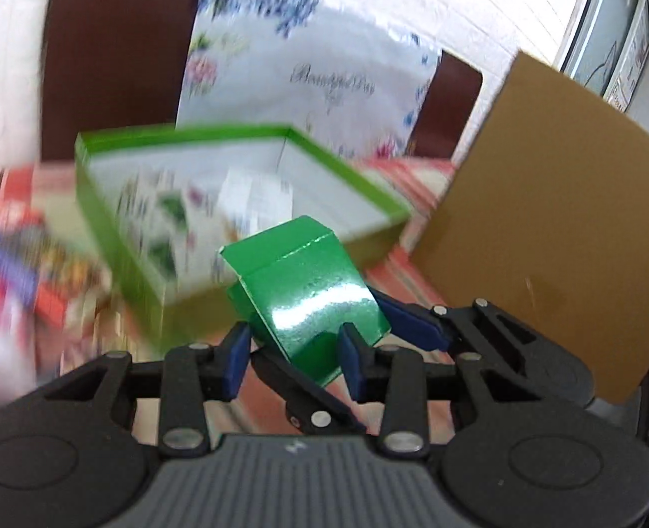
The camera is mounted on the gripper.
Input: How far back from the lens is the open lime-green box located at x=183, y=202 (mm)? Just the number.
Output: 284
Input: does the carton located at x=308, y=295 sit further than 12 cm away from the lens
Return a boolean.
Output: True
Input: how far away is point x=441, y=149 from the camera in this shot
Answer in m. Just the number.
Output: 0.829
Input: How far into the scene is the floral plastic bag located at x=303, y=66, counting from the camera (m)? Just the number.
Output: 0.468
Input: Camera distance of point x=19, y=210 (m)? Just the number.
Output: 0.264
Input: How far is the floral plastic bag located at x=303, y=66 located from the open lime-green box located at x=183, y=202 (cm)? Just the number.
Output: 30.3
